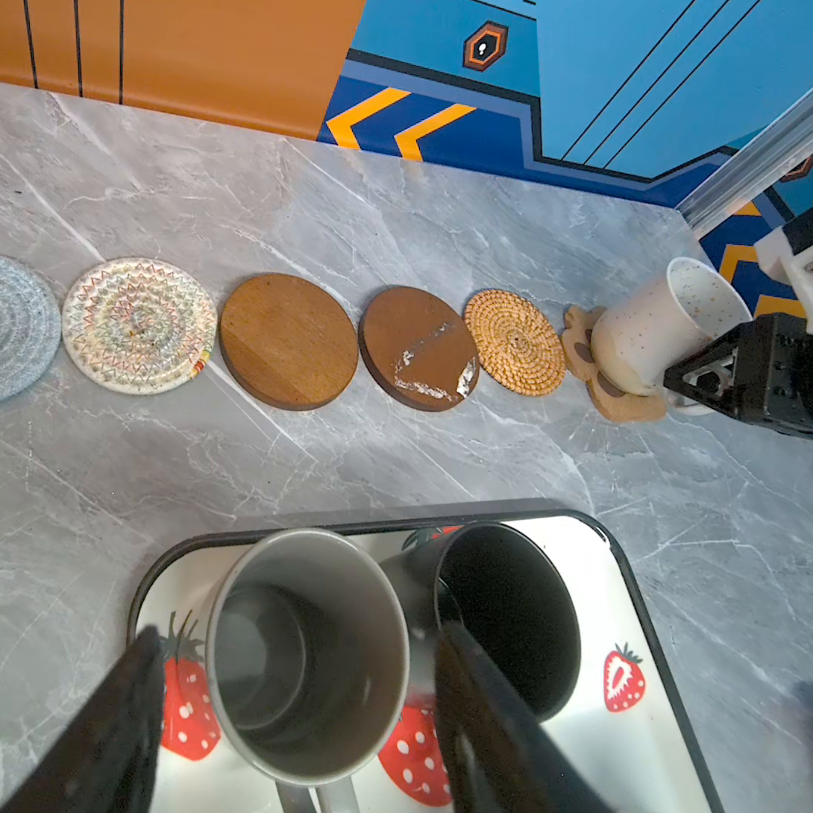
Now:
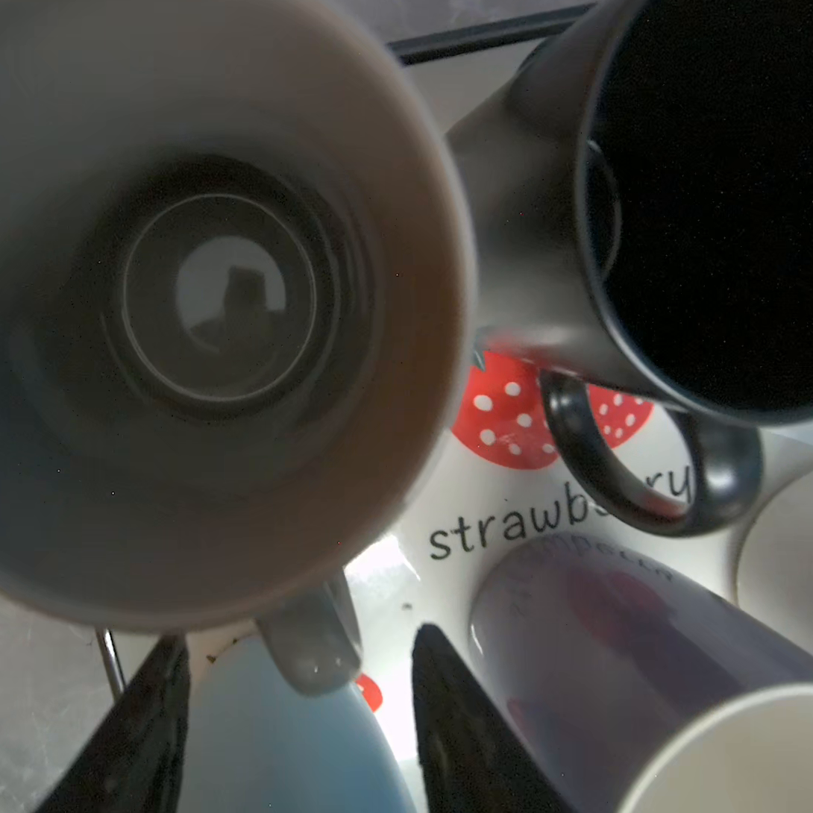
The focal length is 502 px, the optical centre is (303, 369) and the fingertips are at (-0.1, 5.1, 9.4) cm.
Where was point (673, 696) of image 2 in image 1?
out of view
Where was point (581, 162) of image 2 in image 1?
[436, 598]
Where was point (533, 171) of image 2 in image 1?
[417, 600]
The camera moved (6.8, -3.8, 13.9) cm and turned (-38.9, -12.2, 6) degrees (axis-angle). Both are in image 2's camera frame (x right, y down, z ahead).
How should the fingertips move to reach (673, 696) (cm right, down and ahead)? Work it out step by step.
In image 1: out of view, so can't triangulate
Estimated depth ≈ 11.7 cm
Right of the camera ≈ 8.7 cm
Down from the camera ≈ 7.1 cm
Offset = (right, down, depth) - fingertips = (8.7, 7.1, 11.7) - (-0.1, 5.1, 9.4) = (8.8, 2.0, 2.3) cm
Between the fingers? no
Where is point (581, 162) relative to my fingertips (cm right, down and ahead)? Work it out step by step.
In image 1: (436, 598)
Lens distortion: small, but non-square pixels can throw off triangulation
Estimated depth ≈ 8.2 cm
Right of the camera ≈ 4.6 cm
Down from the camera ≈ -3.2 cm
Offset = (right, down, depth) - fingertips = (4.6, -3.2, 8.2) - (-0.1, 5.1, 9.4) = (4.7, -8.3, -1.2) cm
Between the fingers? no
